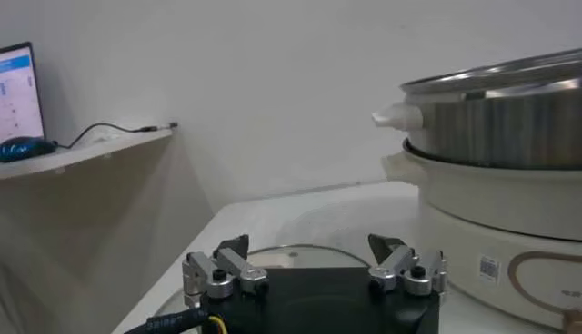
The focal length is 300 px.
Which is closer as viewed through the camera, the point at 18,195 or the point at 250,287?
the point at 250,287

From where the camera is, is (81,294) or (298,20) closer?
(298,20)

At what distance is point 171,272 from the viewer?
19.10 inches

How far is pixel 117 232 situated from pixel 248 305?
2.866ft

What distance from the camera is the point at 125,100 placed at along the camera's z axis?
755 mm

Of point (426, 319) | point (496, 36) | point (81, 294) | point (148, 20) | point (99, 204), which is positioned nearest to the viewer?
point (426, 319)

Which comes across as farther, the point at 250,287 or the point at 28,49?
the point at 28,49

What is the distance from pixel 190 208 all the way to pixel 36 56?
548mm

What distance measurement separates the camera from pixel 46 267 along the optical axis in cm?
93.9

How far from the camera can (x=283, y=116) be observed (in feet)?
2.32

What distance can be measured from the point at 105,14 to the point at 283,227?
0.66m

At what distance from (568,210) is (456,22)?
1.740 ft

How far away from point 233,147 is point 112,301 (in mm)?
658

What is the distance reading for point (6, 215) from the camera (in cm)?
90.8

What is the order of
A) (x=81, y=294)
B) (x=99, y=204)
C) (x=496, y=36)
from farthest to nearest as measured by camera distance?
(x=81, y=294)
(x=99, y=204)
(x=496, y=36)

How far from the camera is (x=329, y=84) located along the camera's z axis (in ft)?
2.21

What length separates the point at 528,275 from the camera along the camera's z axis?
241 mm

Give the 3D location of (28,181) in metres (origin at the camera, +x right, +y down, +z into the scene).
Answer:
(-0.762, 0.026, 0.862)

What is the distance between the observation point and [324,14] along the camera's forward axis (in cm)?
63.8

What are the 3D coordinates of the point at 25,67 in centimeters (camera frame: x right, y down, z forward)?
(-64.6, -25.4, 72.4)

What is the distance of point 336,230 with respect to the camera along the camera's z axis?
52.2 centimetres

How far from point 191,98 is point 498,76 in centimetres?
65.2

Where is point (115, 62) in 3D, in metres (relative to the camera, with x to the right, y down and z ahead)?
(-0.435, -0.271, 0.734)
